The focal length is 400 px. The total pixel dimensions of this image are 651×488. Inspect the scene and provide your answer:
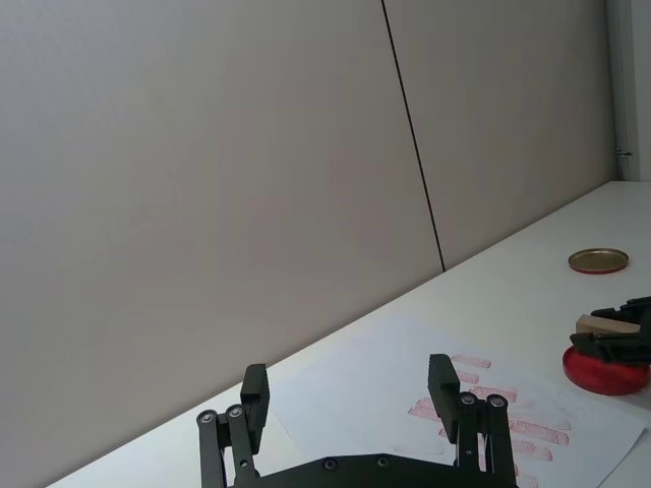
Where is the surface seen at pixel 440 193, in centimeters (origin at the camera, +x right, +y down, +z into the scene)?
(16.4, -6.4, 57.9)

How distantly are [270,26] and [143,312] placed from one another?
0.33 m

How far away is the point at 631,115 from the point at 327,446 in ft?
2.52

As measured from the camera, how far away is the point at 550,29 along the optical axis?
637 mm

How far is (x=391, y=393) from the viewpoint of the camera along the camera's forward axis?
1.270 ft

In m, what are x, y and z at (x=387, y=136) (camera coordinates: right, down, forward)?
(0.078, -0.132, 0.523)

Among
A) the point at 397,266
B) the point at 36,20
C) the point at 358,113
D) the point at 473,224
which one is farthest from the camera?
the point at 473,224

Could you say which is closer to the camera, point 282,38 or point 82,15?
point 82,15

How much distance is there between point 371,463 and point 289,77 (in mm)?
416

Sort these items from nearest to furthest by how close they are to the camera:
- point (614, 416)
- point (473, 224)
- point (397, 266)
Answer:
point (614, 416) → point (397, 266) → point (473, 224)

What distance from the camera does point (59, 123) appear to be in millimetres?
356

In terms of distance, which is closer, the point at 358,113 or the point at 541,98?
the point at 358,113

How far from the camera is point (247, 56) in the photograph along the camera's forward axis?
426 millimetres

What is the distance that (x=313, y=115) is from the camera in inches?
18.54

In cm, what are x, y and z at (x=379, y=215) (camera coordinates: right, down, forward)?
(7.0, -3.0, 53.5)

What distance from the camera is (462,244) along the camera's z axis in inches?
24.15

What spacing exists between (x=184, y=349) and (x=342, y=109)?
332 mm

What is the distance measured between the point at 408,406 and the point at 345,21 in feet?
1.41

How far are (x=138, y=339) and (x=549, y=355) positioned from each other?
410 mm

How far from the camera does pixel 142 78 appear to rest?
382 millimetres

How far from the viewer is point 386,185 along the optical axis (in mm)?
532

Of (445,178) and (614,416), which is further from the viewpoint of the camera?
(445,178)

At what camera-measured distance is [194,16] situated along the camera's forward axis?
0.40m
